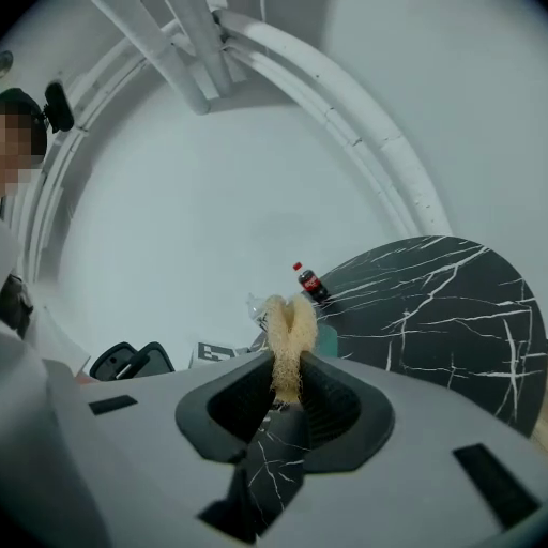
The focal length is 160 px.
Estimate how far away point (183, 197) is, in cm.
82.5
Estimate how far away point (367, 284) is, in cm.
44.6
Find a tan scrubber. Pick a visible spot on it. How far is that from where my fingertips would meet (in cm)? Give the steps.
Where the fingertips would meet: pixel (277, 349), depth ≈ 10.7 cm
Tan scrubber: pixel (293, 341), depth ≈ 10.8 cm
Ahead = object depth − fingertip depth = 10.8 − 10.7 = 0.1 cm
Right of the fingertips ≈ 1.1 cm
Down from the fingertips ≈ -0.5 cm
Total distance = √(ahead² + right² + down²) = √(0.1² + 1.1² + (-0.5)²) = 1.2 cm
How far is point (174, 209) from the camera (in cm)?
83.8
